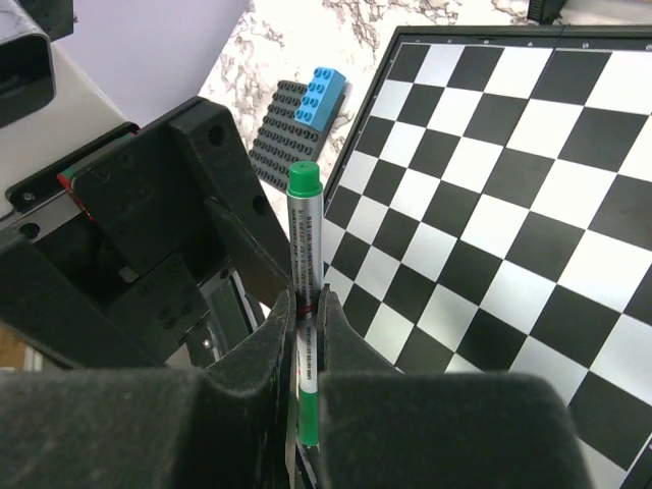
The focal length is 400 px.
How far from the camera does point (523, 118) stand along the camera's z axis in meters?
0.27

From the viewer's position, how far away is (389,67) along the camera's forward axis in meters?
0.37

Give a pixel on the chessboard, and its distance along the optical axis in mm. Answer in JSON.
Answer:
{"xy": [489, 183], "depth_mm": 279}

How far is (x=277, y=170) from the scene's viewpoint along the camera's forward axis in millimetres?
487

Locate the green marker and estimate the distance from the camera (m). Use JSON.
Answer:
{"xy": [305, 229], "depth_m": 0.125}

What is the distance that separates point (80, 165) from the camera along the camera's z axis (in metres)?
0.13

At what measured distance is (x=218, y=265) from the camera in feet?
0.64

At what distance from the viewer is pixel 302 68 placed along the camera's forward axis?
0.51m

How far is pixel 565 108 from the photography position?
0.831 feet

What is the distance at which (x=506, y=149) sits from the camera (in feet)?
0.90

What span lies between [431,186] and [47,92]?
0.831ft

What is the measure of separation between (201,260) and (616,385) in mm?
221

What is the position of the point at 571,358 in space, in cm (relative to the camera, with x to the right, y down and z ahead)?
(13.7, 6.3, 22.4)

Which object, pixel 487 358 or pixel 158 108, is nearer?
pixel 487 358

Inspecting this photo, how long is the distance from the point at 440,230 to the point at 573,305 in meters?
0.10

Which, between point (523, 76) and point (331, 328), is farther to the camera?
point (523, 76)

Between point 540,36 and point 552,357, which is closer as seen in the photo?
point 552,357

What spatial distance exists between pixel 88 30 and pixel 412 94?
1.862 feet

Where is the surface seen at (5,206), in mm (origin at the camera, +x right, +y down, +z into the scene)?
(-103, -13, 126)
